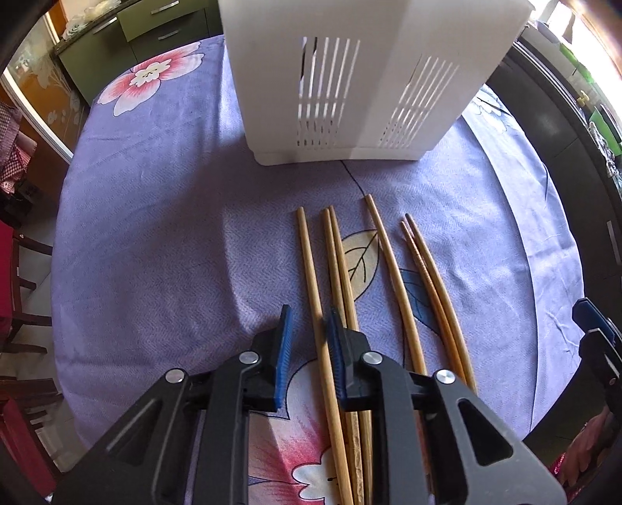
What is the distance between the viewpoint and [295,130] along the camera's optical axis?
0.404 feet

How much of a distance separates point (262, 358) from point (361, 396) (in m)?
0.037

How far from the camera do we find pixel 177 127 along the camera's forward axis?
163mm

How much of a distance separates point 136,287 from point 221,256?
6.5 cm

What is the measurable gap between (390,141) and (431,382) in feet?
0.462

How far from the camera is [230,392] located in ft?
0.197

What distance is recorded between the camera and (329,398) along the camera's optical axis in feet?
0.381

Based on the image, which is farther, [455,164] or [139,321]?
[455,164]

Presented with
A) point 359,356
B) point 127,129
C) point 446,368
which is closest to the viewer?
point 359,356

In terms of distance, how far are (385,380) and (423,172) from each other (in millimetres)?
158

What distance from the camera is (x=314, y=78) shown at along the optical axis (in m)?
0.087

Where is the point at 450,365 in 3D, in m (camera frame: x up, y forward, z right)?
(-0.075, 0.128, 0.095)

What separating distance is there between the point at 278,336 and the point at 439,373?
0.209ft

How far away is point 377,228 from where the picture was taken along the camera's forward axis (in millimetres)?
147

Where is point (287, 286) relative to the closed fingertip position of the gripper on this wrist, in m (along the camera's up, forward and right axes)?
(0.017, 0.005, -0.012)

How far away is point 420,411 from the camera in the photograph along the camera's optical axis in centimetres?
6.3

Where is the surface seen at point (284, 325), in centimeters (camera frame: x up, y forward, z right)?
(-3.2, 10.3, -1.1)

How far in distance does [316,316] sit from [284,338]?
39mm

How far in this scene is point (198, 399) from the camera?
61 millimetres

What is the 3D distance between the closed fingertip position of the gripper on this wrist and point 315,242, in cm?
4.4

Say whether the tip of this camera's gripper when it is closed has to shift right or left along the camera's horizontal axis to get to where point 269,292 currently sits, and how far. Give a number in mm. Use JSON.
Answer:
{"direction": "left", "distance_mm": 22}

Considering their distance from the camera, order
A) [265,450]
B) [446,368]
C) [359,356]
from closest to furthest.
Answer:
1. [359,356]
2. [265,450]
3. [446,368]

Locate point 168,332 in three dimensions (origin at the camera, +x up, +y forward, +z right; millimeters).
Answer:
(-48, 122, -85)

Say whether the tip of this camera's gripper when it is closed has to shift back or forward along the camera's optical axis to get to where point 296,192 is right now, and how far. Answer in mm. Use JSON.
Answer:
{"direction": "forward", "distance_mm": 21}

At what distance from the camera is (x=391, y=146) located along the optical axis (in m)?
0.146

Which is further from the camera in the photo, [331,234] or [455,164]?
[455,164]

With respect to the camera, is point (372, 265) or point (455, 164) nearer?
point (372, 265)
